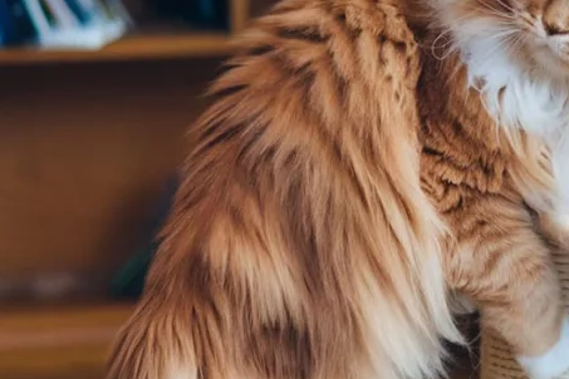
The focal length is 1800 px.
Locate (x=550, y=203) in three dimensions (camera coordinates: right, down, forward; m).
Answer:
(0.26, 0.01, 1.74)

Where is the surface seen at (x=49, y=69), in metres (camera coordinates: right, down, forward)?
(-0.44, -0.23, 3.43)

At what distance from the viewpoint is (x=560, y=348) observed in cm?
181

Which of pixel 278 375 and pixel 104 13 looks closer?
pixel 278 375

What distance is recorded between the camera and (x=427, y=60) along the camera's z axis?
5.78ft

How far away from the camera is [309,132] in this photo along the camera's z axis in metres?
1.70

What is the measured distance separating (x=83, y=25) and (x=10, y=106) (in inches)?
12.0

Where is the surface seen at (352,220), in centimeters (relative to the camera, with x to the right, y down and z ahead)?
(6, 3, 169)

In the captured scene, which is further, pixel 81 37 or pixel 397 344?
pixel 81 37

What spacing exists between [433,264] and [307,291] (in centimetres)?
13

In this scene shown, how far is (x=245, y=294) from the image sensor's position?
5.57ft

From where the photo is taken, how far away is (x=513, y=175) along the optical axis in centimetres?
173

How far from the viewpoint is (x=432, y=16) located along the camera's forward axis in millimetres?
1767

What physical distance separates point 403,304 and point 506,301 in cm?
11

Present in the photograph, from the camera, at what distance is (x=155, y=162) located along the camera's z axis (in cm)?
349

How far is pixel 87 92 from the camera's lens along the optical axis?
344 cm

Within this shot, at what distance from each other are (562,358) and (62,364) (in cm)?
152

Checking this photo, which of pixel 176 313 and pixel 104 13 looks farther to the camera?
pixel 104 13

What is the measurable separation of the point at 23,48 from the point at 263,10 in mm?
509

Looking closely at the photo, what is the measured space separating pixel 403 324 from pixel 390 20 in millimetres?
299

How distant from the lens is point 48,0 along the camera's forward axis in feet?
10.4
